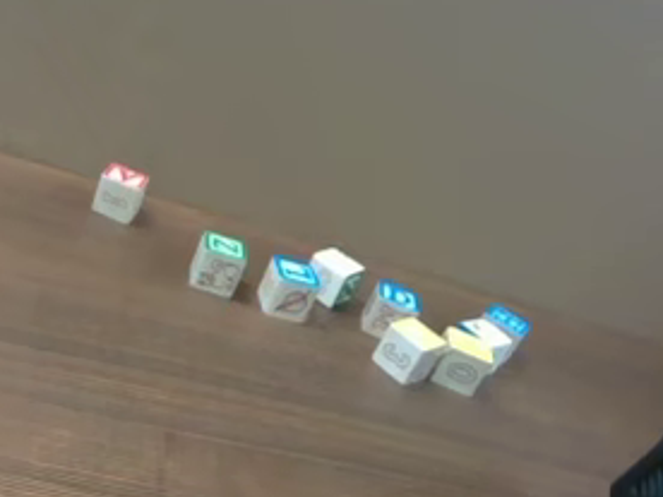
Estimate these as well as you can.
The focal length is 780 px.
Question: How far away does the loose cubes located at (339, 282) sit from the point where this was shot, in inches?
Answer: 22.1

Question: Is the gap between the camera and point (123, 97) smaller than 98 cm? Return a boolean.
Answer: True

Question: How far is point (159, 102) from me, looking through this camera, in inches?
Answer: 23.2

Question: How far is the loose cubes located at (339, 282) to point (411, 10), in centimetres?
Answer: 20.7

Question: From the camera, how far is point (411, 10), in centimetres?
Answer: 59.7

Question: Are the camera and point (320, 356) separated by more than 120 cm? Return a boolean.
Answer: False

